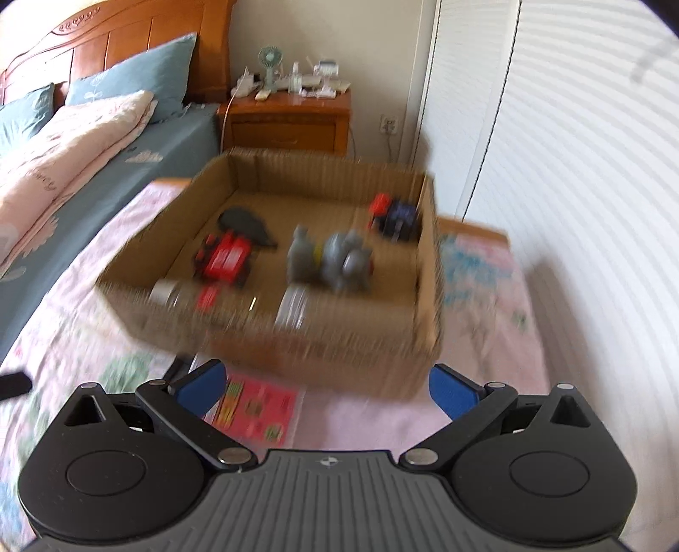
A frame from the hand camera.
- How much farther from the viewer is point (400,94) than point (204,60)? Reply in plain English.
- My estimate is 276 mm.
- How much farther from the viewer is point (525,139) than point (283,288)? Reply in plain English.
- My estimate is 164 mm.
- How much farther from the viewer is point (446,91) than point (492,303)? Reply in plain English.
- My estimate is 590 mm.
